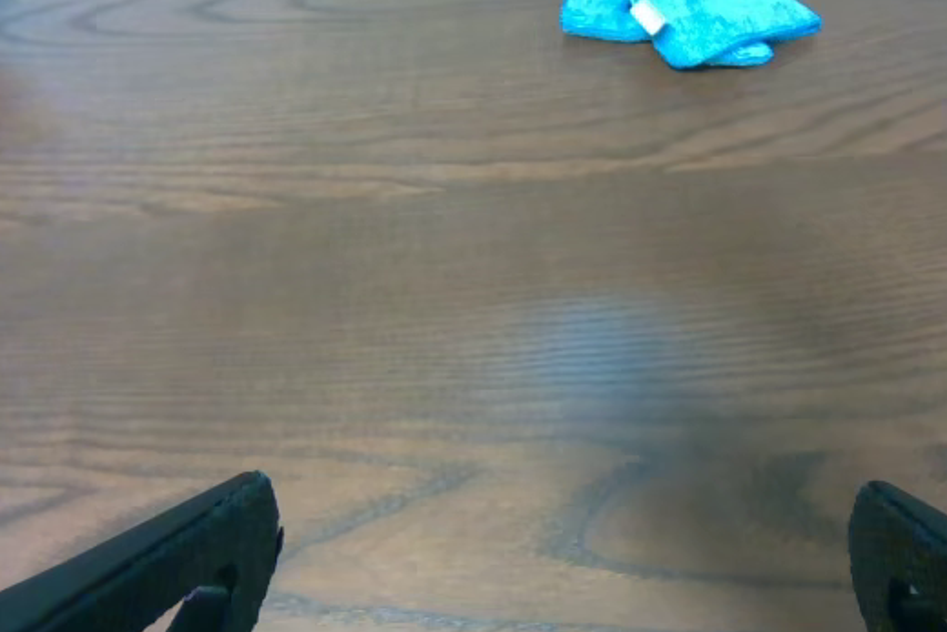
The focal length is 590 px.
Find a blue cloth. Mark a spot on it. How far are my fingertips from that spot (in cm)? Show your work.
Where the fingertips would meet: at (556, 524), depth ≈ 9.5 cm
Blue cloth: at (727, 17), depth ≈ 38.8 cm
Forward = object depth - fingertip depth = 38.8 - 9.5 = 29.3 cm
Right of the fingertips ≈ 11.3 cm
Down from the fingertips ≈ -22.6 cm
Straight-line distance = √(forward² + right² + down²) = √(29.3² + 11.3² + (-22.6)²) = 38.7 cm
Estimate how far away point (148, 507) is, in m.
0.28
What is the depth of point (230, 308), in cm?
34.2
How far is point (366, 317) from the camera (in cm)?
32.9
